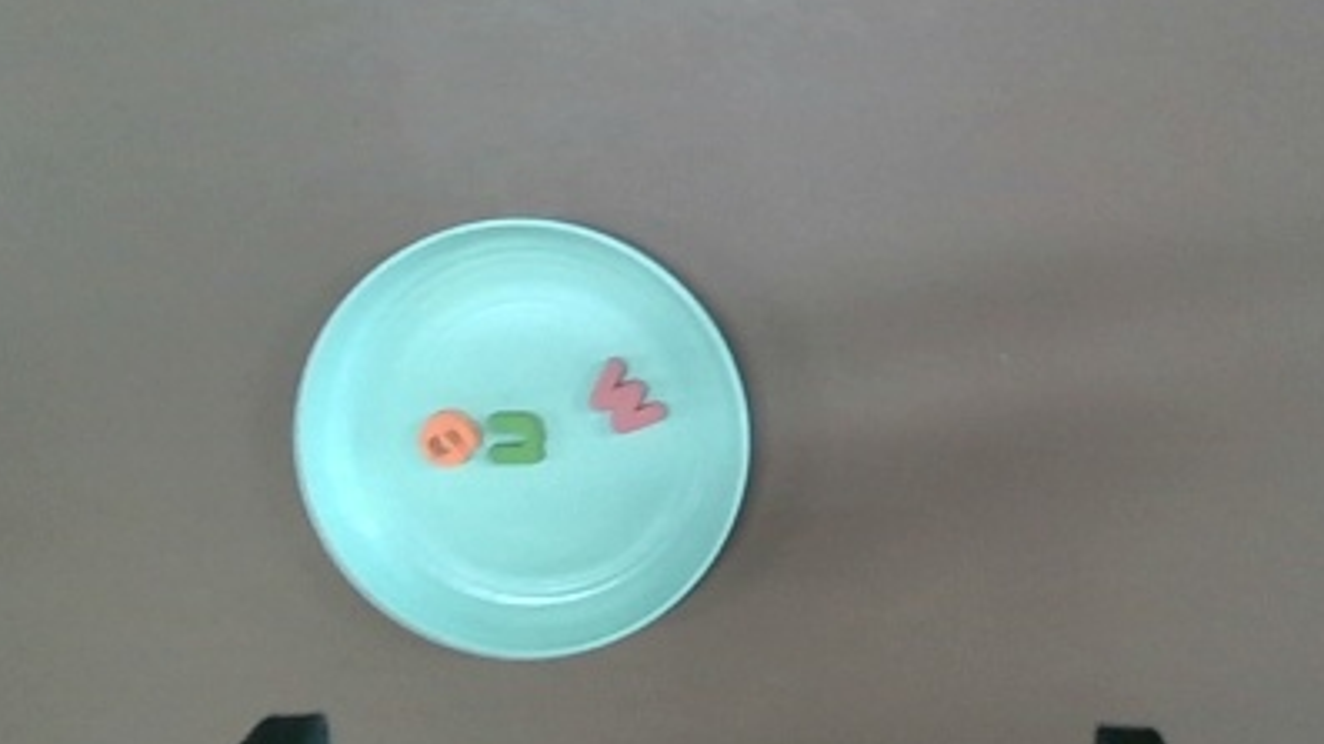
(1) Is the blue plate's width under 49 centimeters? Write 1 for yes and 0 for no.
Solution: 1
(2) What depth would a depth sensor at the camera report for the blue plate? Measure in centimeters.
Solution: 58.3
